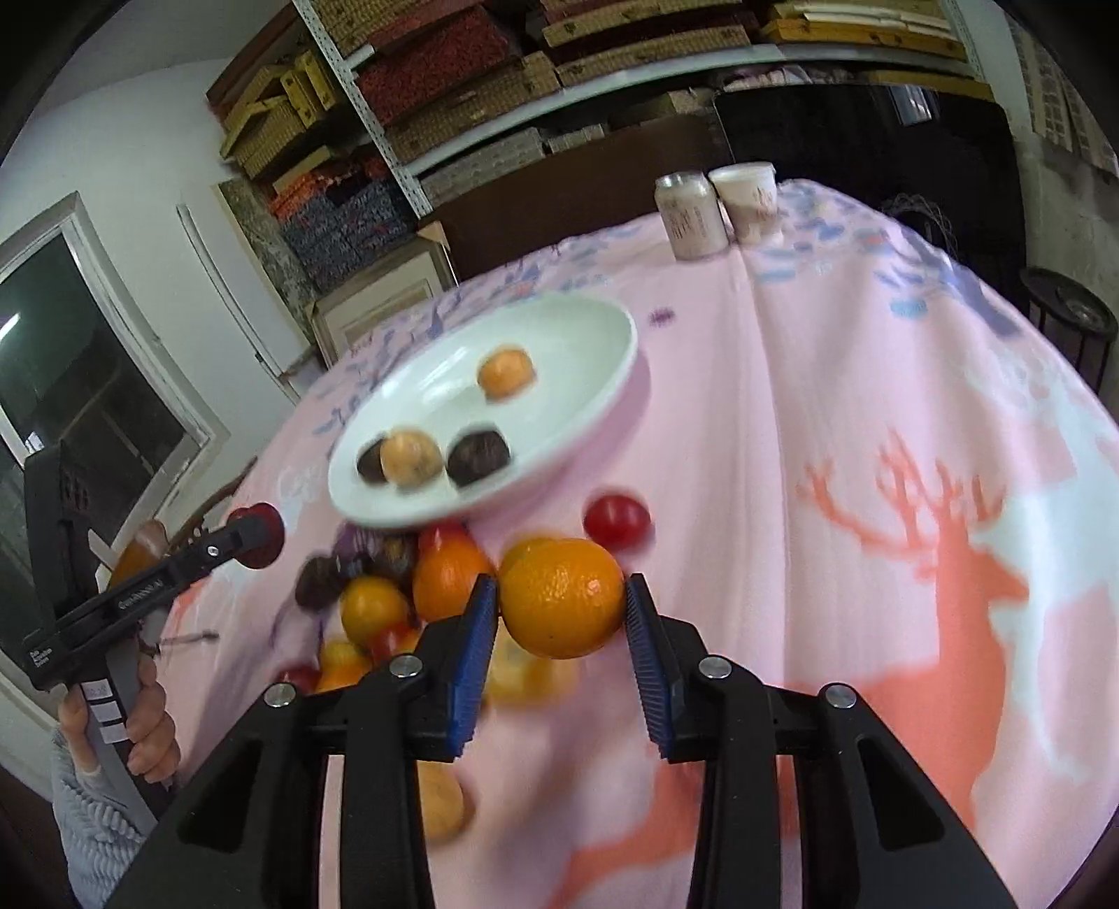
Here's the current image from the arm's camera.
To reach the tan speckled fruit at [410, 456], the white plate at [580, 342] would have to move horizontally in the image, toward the left.
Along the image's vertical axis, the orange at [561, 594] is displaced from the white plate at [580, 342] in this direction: down.
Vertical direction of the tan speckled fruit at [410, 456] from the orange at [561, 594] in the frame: up
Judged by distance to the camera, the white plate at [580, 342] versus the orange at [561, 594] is farther.
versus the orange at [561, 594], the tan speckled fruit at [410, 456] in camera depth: farther
